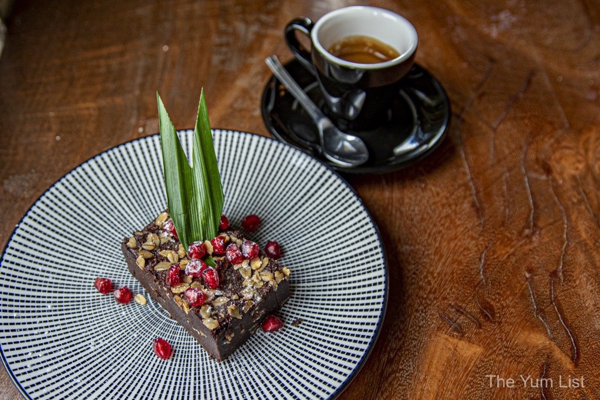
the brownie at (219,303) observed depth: 17.2 inches
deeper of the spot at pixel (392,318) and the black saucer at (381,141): the black saucer at (381,141)
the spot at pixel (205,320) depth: 16.9 inches
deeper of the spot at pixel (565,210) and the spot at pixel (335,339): the spot at pixel (565,210)
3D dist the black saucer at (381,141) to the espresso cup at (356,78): 2.0 inches
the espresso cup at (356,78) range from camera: 20.2 inches
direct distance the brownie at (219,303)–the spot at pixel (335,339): 2.5 inches
